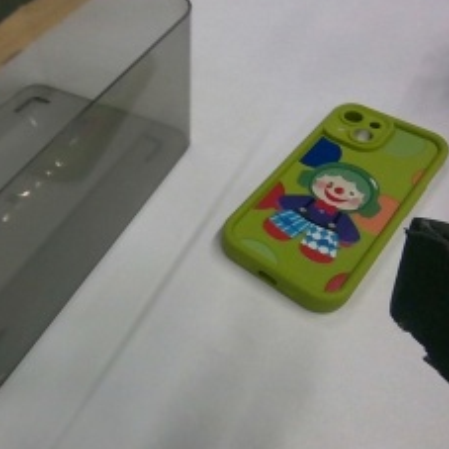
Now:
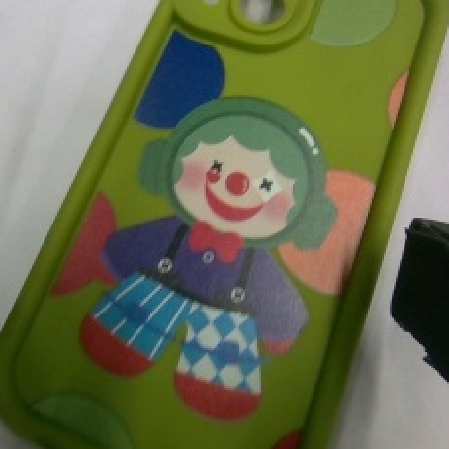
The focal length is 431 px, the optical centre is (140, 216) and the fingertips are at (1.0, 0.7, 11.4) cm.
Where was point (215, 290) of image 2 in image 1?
[322, 221]
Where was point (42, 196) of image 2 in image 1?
[249, 184]
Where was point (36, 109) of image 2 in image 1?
[253, 154]
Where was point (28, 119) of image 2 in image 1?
[249, 156]
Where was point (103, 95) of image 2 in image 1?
[285, 152]
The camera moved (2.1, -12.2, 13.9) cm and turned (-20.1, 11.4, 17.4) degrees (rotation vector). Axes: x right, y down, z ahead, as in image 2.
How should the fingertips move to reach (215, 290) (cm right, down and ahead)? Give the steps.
Same point in image 1: (322, 221)
Lens distortion: small
Without the rotation = (322, 221) rotated by (20.1, -11.4, -17.4) degrees = (208, 26)
Parallax in y = 26 - 290 = -264 px
Pixels from centre = 26 - 216 = -190 px
Depth = (focal length · move down - pixels from centre · move ahead) / parallax = (431 · (-12.2) - (-190) · 13.9) / (-264) = (-5258.2 - (-2641)) / (-264) = -2617.2 / (-264) = 9.9 cm
Right of the camera = (x - centre x) · depth / focal length = (215 - 140) · 9.9 / 431 = 1.7 cm
Down from the camera = (y - centre y) · depth / focal length = (290 - 216) · 9.9 / 431 = 1.7 cm
From the fingertips = (right, down, depth) - fingertips = (1.7, 1.7, 9.9) - (1.0, 0.7, 11.4) = (0.7, 1.0, -1.5) cm
Is that point where the fingertips would close? yes
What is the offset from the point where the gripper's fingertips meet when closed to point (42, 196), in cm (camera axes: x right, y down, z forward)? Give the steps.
Same point in image 1: (249, 184)
Lens distortion: small
Without the rotation = (249, 184) rotated by (20.1, -11.4, -17.4) degrees = (128, 5)
Parallax in y = 5 - 196 = -191 px
Pixels from centre = 5 - 216 = -211 px
Depth = (focal length · move down - pixels from centre · move ahead) / parallax = (431 · (-12.2) - (-211) · 13.9) / (-191) = (-5258.2 - (-2932.9)) / (-191) = -2325.3 / (-191) = 12.2 cm
Right of the camera = (x - centre x) · depth / focal length = (42 - 140) · 12.2 / 431 = -2.8 cm
Down from the camera = (y - centre y) · depth / focal length = (196 - 216) · 12.2 / 431 = -0.6 cm
From the fingertips = (right, down, depth) - fingertips = (-2.8, -0.6, 12.2) - (1.0, 0.7, 11.4) = (-3.8, -1.3, 0.8) cm
Is that point where the fingertips would close? maybe
